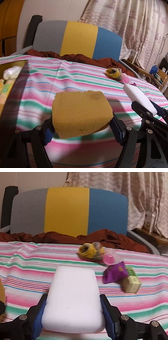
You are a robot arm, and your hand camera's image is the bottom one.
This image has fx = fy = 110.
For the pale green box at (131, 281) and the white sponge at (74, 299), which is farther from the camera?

The pale green box

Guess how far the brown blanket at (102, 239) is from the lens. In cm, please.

~54.7 cm

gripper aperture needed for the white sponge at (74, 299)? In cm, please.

~5.4 cm

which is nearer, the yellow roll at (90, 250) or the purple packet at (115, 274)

The purple packet

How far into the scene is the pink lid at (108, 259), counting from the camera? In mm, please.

~293 mm

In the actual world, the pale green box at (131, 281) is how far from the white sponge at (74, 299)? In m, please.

~0.164 m

